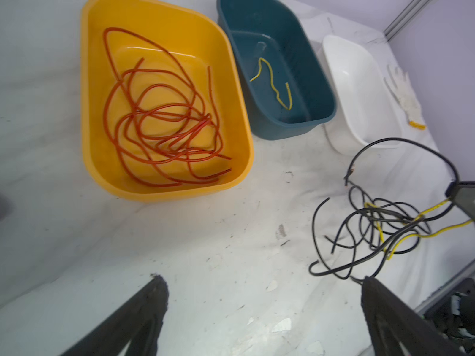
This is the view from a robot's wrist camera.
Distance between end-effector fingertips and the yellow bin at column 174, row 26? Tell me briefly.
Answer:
I'd put it at 34.0 cm.
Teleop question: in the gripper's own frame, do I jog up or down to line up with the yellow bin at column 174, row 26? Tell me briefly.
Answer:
Shift up.
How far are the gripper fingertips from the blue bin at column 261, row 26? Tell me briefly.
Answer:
Estimated at 44.7 cm.
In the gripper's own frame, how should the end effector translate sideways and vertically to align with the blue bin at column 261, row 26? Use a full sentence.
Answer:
The gripper should go 0.5 cm to the left and 15.7 cm up.
